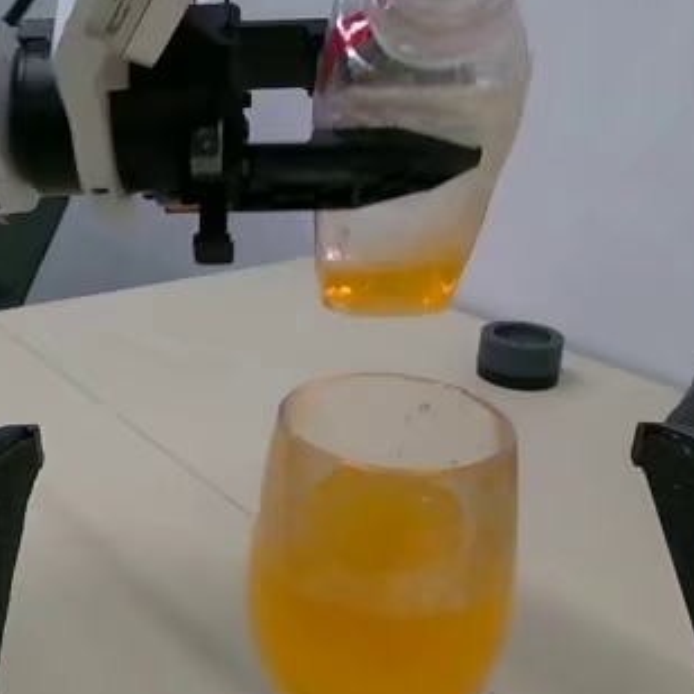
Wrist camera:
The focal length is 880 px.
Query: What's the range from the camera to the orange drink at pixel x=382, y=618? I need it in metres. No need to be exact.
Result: 0.22
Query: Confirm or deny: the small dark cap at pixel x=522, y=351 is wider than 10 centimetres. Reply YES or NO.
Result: NO
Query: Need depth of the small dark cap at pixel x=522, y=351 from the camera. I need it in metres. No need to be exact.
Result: 0.67
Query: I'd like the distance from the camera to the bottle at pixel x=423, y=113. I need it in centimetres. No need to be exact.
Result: 25
